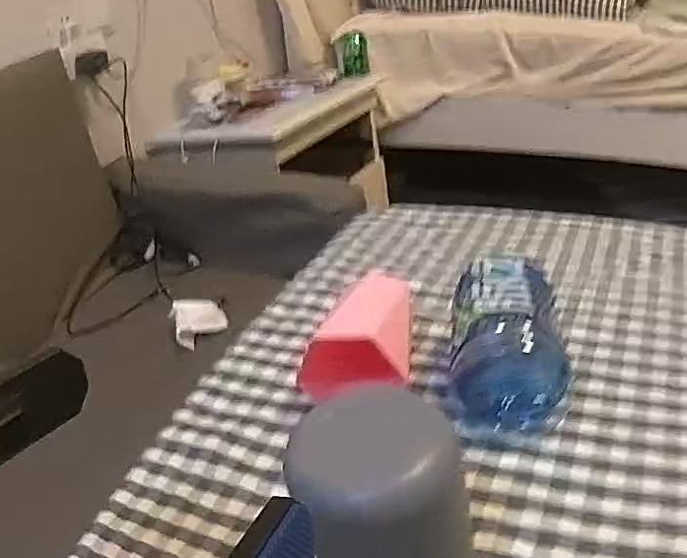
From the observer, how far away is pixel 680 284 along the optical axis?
439mm

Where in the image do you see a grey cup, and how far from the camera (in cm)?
(385, 516), 19.7 cm

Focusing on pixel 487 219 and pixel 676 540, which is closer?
pixel 676 540

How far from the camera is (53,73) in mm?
1020

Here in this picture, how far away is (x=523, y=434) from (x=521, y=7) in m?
1.460

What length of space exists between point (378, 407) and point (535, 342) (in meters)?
0.122

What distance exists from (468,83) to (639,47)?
45.0 centimetres

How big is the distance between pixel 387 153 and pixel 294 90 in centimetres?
51.5

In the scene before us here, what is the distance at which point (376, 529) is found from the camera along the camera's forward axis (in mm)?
199

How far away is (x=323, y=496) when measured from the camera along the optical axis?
20.3cm

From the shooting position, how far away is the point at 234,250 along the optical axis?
103.9 cm

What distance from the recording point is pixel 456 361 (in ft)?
1.089

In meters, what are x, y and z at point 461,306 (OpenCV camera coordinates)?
(0.074, 0.017, 0.374)

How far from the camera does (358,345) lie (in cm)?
35.1

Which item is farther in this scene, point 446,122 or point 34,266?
point 446,122

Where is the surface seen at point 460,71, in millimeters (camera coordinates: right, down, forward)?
(283, -550, 1519)

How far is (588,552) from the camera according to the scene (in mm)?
256
